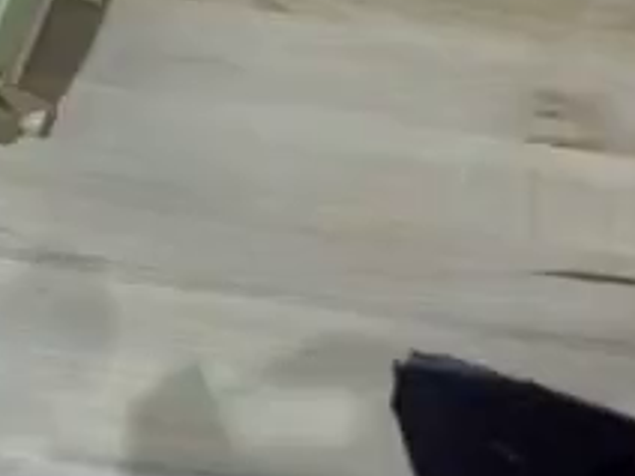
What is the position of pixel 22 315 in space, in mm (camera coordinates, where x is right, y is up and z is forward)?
(-139, -36, 502)

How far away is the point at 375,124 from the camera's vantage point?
20.88 inches

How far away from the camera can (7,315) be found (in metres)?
0.50

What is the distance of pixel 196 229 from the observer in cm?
51.6

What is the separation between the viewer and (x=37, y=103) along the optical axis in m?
0.51

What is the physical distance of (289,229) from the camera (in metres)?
0.52

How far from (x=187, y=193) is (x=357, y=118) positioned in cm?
8.7

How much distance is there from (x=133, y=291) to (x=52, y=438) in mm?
79

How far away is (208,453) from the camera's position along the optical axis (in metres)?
0.50

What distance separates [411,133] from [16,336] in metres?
0.21

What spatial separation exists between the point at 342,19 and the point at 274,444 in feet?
0.67

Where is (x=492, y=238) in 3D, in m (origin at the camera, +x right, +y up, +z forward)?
(0.079, -0.001, 0.529)

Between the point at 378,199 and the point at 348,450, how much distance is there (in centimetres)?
11.8

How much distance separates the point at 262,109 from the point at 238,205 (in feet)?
0.15

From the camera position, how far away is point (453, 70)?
1.763 ft

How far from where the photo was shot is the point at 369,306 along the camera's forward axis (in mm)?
519

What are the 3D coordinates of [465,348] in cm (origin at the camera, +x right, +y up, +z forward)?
(6.7, -5.2, 52.1)

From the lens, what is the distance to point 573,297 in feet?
1.74
